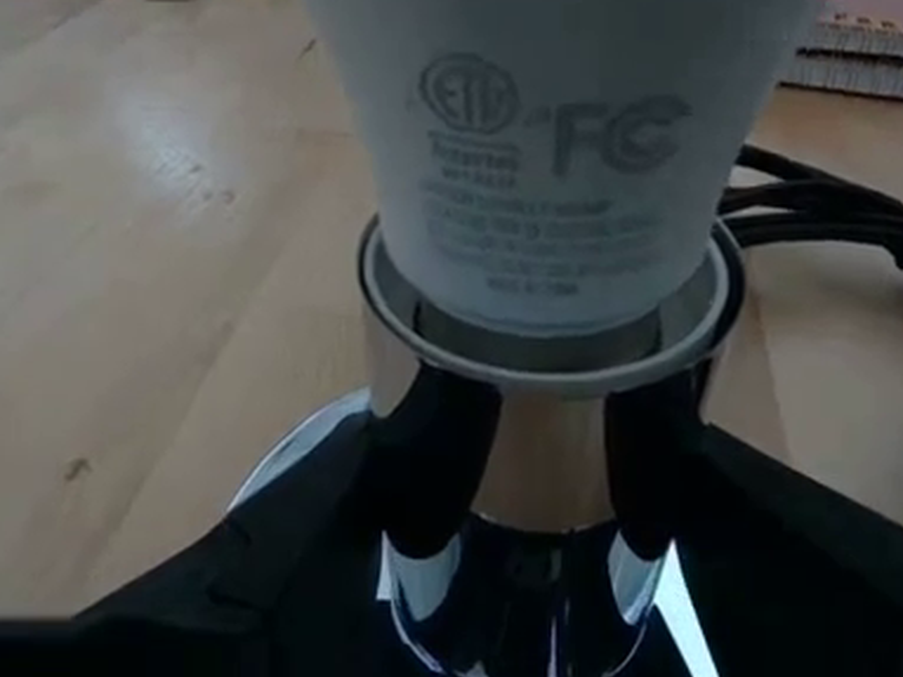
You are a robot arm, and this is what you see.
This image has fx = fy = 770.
Distance between end-effector fingertips and the socket at [536, 574], in meters?
0.021 metres
